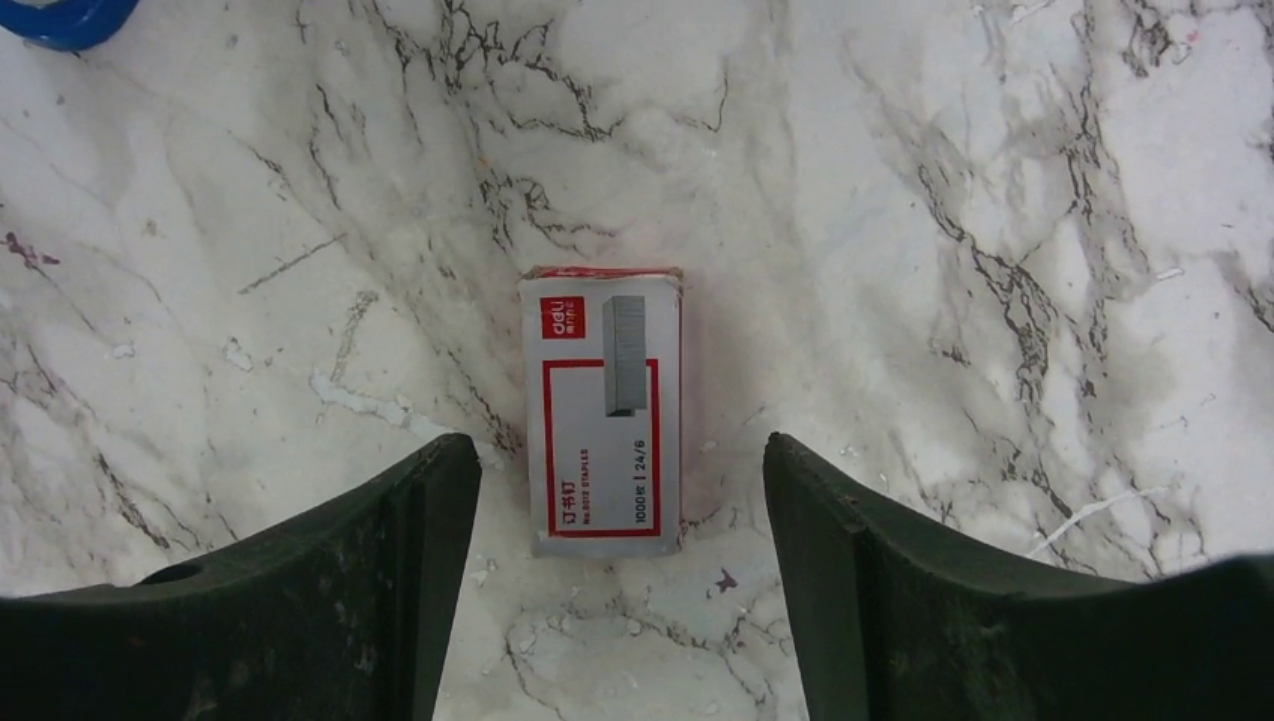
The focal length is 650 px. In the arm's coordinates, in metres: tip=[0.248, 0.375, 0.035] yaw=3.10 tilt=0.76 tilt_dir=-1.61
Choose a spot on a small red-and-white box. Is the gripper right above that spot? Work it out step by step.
Small red-and-white box: at (600, 407)
Where the gripper would land: (618, 442)
Offset right in the picture ≈ -0.004 m
Offset up in the picture ≈ 0.008 m
Picture right, in the arm's axes = (cos(yaw), sin(yaw)) = (cos(3.10), sin(3.10)) = (-0.999, 0.042)
Picture up, in the arm's axes = (-sin(yaw), cos(yaw)) = (-0.042, -0.999)
Move = offset right × picture right + offset up × picture up = -0.004 × (-0.999, 0.042) + 0.008 × (-0.042, -0.999) = (0.004, -0.008) m
Goal = tip + move = (0.248, 0.375) + (0.004, -0.008) = (0.252, 0.367) m
Distance to move = √(0.004² + (-0.008)²) = 0.009 m
Lined up (within 0.02 m)? 0.009 < 0.02, so yes
